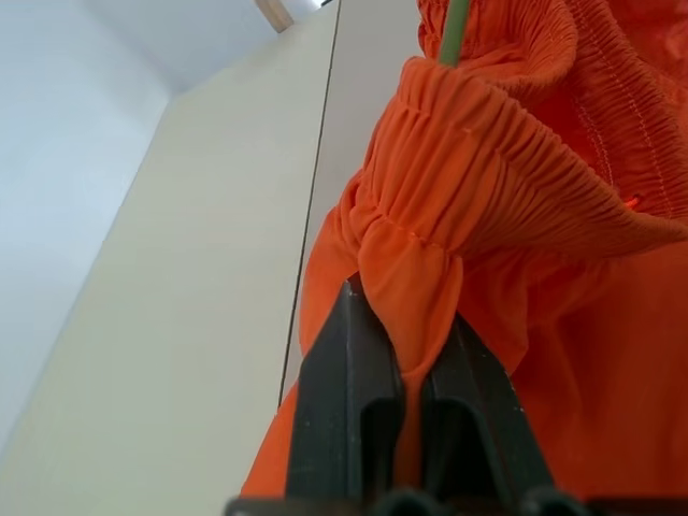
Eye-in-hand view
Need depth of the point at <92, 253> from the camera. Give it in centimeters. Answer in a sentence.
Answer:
In camera coordinates, the point at <92, 253> has a depth of 64.0 centimeters.
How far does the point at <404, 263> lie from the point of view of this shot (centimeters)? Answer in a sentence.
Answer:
In camera coordinates, the point at <404, 263> has a depth of 6.8 centimeters.
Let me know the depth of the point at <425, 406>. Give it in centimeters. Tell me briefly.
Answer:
The scene depth at the point at <425, 406> is 6.3 centimeters.
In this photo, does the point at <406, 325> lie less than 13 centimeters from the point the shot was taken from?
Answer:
yes
